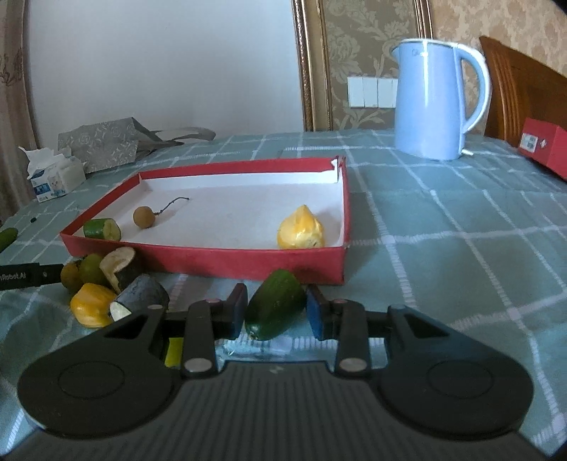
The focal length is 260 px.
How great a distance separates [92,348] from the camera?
5.3 cm

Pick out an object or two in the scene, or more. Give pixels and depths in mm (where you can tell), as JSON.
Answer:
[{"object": "brown longan", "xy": [144, 215], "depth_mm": 281}, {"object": "red tray", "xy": [248, 257], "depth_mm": 188}, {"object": "blue kettle", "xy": [431, 99], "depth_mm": 384}, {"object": "red box", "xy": [546, 145]}]

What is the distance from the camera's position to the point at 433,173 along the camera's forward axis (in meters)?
0.36

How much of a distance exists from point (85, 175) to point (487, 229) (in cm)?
85.7

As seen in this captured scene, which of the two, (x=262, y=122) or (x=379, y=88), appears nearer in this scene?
(x=379, y=88)

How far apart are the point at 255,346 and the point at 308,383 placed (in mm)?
112

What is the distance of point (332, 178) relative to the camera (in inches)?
13.29

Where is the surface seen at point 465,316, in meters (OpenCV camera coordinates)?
(0.135, 0.065, 0.143)

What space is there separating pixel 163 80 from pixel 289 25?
1.502 feet

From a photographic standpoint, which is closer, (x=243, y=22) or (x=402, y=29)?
(x=402, y=29)

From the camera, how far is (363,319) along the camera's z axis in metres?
0.08

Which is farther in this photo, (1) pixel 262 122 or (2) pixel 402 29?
(1) pixel 262 122

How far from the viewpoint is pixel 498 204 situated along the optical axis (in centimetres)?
26.2

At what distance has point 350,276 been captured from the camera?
199 millimetres

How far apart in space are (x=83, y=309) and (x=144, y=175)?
11.35 inches

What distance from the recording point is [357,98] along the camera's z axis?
2.179ft

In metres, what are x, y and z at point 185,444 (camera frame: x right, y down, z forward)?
(-0.016, 0.038, 0.032)

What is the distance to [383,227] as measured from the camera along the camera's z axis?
0.821ft
